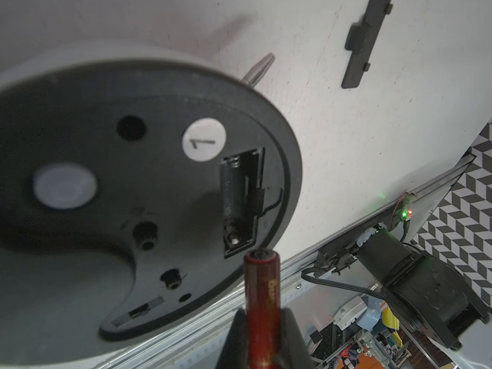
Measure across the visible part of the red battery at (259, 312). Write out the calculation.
Actual size ≈ 1.2 cm
Edge pixels: (246, 313), (280, 312)
Size in pixels = sqrt((280 - 246)^2 + (313 - 312)^2) = 34 px
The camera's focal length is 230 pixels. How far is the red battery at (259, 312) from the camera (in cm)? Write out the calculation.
Distance = focal length * actual size / size in pixels = 230 * 1.2 / 34 = 8.1 cm
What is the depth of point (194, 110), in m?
0.061
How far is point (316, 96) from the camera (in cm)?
16.3
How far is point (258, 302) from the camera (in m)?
0.080
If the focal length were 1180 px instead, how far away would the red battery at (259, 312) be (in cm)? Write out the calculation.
Distance = focal length * actual size / size in pixels = 1180 * 1.2 / 34 = 41.6 cm
